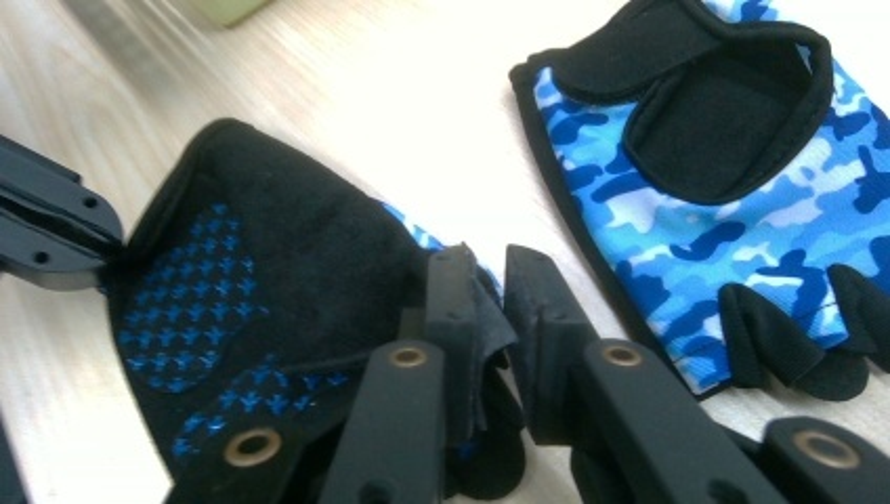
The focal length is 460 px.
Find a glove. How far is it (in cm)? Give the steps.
Pixel: (267, 278)
Edge pixels: (166, 464), (332, 172)
Apparent size = sqrt((332 - 166)^2 + (464 - 172)^2) = 336 px
Actual size ≈ 7.2 cm
Depth = focal length * actual size / apparent size = 460 * 7.2 / 336 = 9.9 cm
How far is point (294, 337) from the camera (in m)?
0.094
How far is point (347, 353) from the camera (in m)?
0.091
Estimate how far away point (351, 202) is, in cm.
10.4
